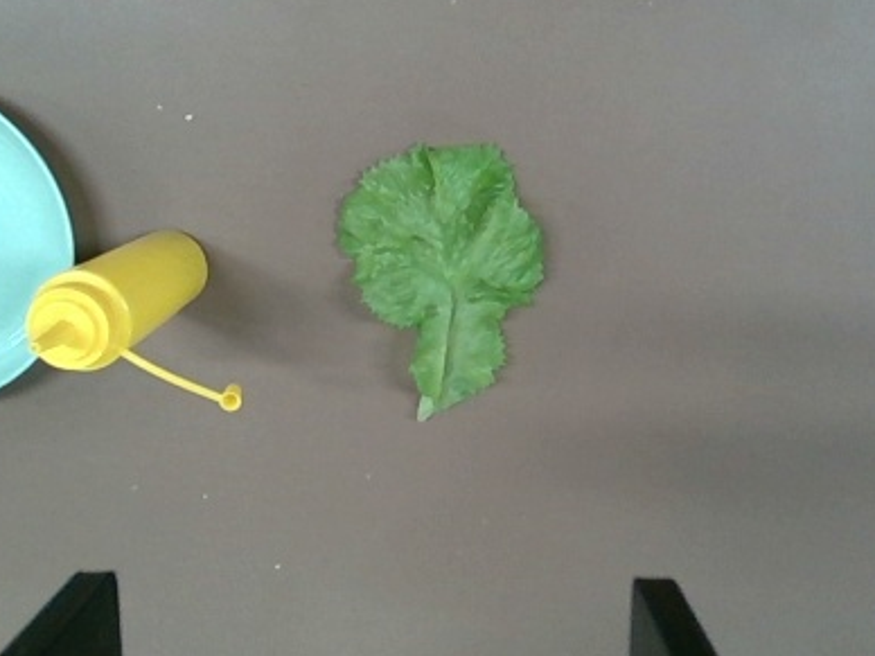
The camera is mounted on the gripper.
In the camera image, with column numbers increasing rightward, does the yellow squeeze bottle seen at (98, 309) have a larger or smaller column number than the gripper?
smaller
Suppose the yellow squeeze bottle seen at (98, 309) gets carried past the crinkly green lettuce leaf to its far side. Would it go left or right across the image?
right
